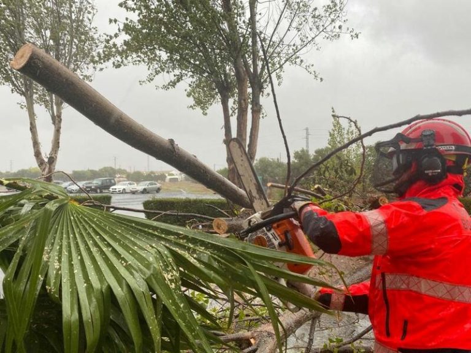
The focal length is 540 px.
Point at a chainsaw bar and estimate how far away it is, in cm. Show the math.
Location: (248, 176)
Edges: (232, 138), (263, 210)
Size in pixels = √((263 - 232)² + (210 - 138)²) = 78 px
Real size ≈ 41.0 cm
Depth = focal length · real size / size in pixels = 540 · 41.0 / 78 = 283.8 cm
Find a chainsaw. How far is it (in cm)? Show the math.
Location: (268, 216)
Edges: (229, 143), (302, 273)
Size in pixels = √((302 - 229)² + (273 - 143)²) = 149 px
Real size ≈ 67.0 cm
Depth = focal length · real size / size in pixels = 540 · 67.0 / 149 = 242.8 cm
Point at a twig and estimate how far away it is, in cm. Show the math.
Location: (278, 114)
Edges: (258, 34), (286, 193)
Size in pixels = √((286 - 258)² + (193 - 34)²) = 161 px
Real size ≈ 78.9 cm
Depth = focal length · real size / size in pixels = 540 · 78.9 / 161 = 264.6 cm
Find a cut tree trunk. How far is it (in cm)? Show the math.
Location: (118, 121)
Edges: (17, 53), (249, 205)
Size in pixels = √((249 - 17)² + (205 - 53)²) = 277 px
Real size ≈ 111.9 cm
Depth = focal length · real size / size in pixels = 540 · 111.9 / 277 = 218.1 cm
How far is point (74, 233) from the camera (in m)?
1.955
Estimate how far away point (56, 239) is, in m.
1.900
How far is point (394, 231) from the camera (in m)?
2.171
